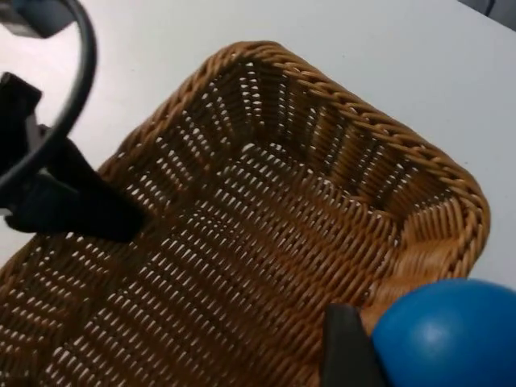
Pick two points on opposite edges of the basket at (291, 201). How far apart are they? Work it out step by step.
Actual size ≈ 20.6 cm
Edge pixels: (115, 154), (317, 363)
Apparent size = √((317 - 115)² + (363 - 154)²) = 291 px
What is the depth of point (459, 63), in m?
0.504
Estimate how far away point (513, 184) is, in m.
0.451
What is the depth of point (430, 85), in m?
0.497
